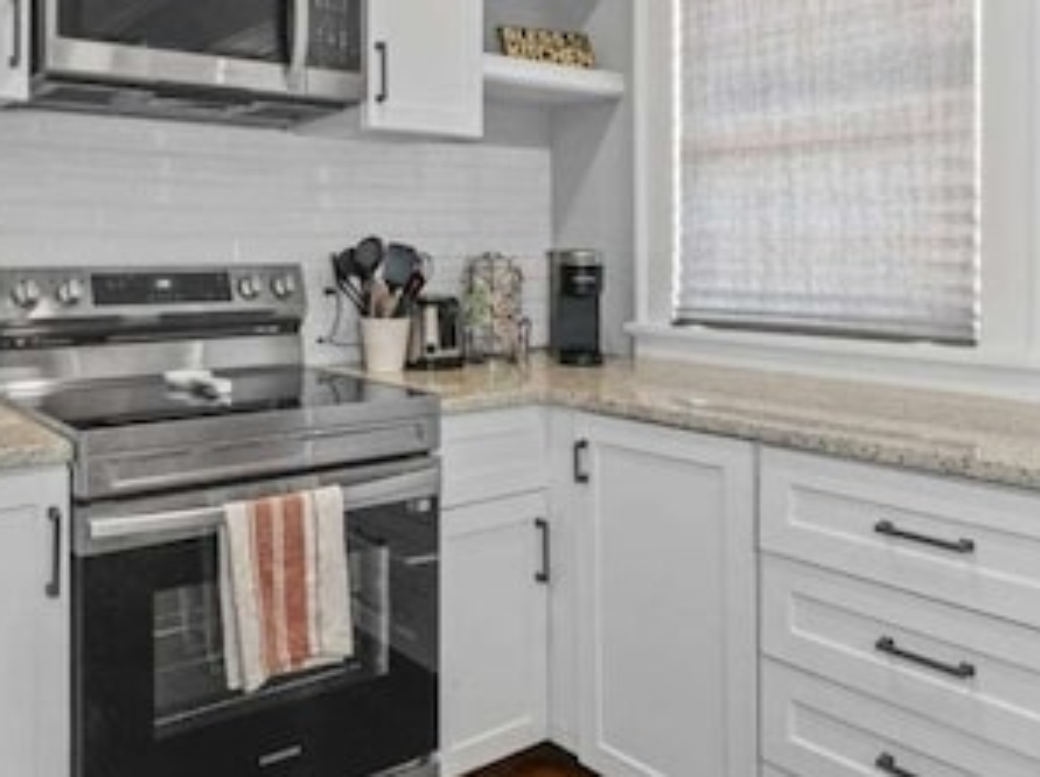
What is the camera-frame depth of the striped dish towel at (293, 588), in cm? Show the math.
Edge pixels: (279, 493), (290, 675)
Real size across the view ~ 34.6 cm
Size in pixels = sqrt((290 - 279)**2 + (675 - 493)**2) = 182 px
Focal length ~ 1030 px
Distance from the camera = focal length * real size / size in pixels = 1030 * 34.6 / 182 = 195.8 cm
